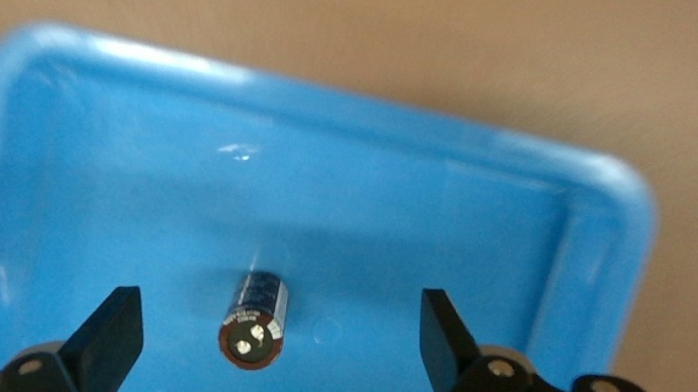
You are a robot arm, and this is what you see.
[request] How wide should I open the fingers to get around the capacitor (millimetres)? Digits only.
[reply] 26
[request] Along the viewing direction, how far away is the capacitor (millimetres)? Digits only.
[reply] 202
